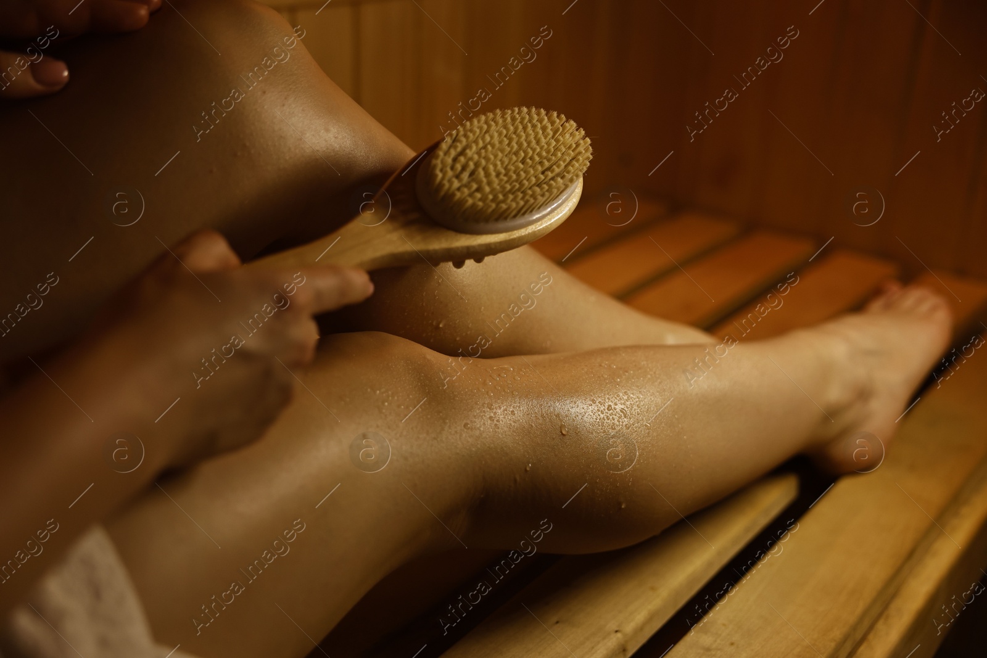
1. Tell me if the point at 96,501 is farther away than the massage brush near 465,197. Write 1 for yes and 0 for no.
0
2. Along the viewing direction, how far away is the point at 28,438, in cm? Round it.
I'd say 53 cm.
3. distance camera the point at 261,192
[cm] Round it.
That's 67 cm.
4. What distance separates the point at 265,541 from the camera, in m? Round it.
Looks like 0.58 m.
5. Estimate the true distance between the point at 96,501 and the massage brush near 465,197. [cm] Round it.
My estimate is 22 cm.
